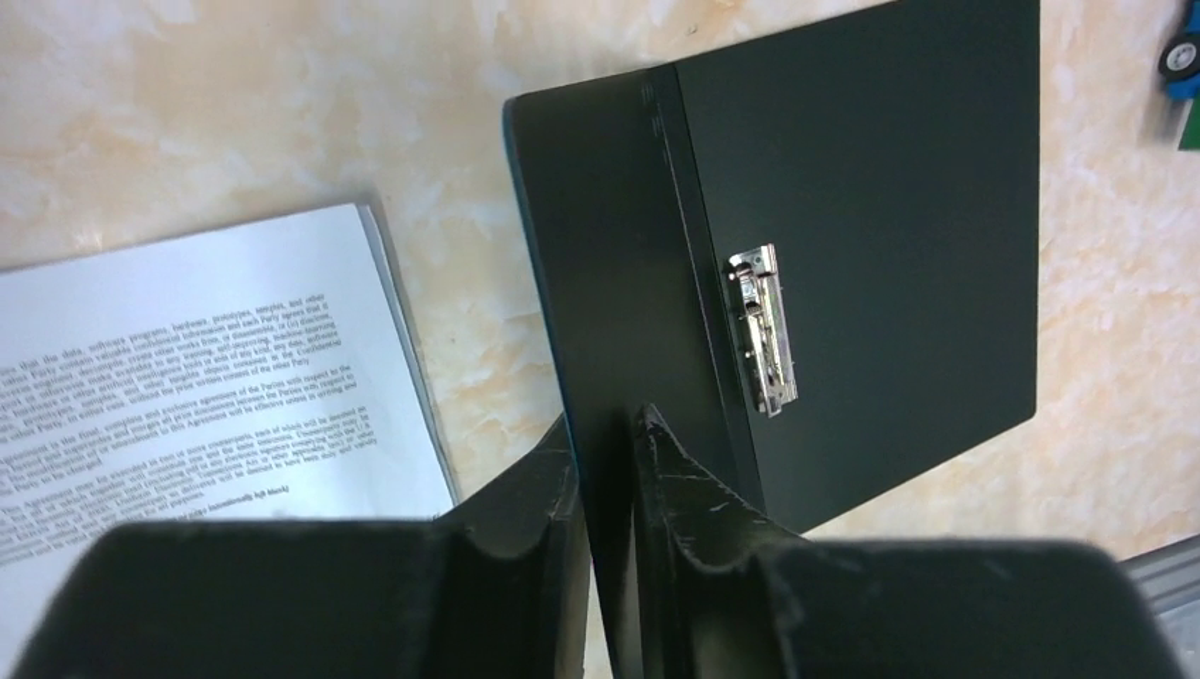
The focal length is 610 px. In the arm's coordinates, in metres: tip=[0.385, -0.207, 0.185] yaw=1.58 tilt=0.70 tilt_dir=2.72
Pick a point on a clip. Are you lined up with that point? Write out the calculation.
Clip: pixel (762, 328)
Spot straight below the gripper: (498, 301)
Gap right in the image: about 0.147 m
Gap up in the image: about -0.023 m
Image right, in the arm's axes = (cos(yaw), sin(yaw)) = (cos(1.58), sin(1.58)) = (-0.009, 1.000)
Image up, in the arm's axes = (-sin(yaw), cos(yaw)) = (-1.000, -0.009)
Move = gap right * image right + gap up * image up = 0.147 * (-0.009, 1.000) + (-0.023) * (-1.000, -0.009) = (0.022, 0.147) m
New position = tip + move = (0.385, -0.207) + (0.022, 0.147) = (0.407, -0.060) m
Length of the move = sqrt(0.022^2 + 0.147^2) = 0.149 m
Lined up (within 0.02 m)? 0.149 >= 0.02, so no
